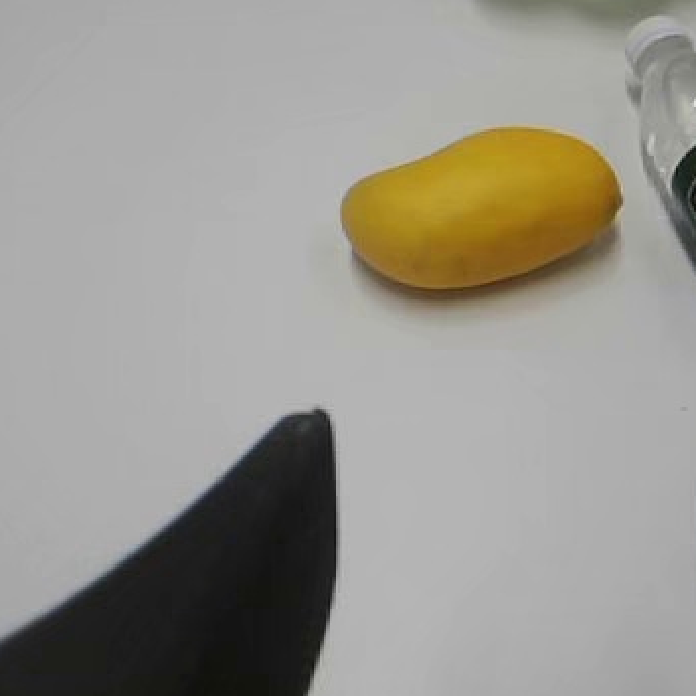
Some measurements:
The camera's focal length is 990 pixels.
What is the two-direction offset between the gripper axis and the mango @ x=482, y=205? Left: 1.0 cm and down: 6.3 cm
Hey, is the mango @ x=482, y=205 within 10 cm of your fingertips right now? No
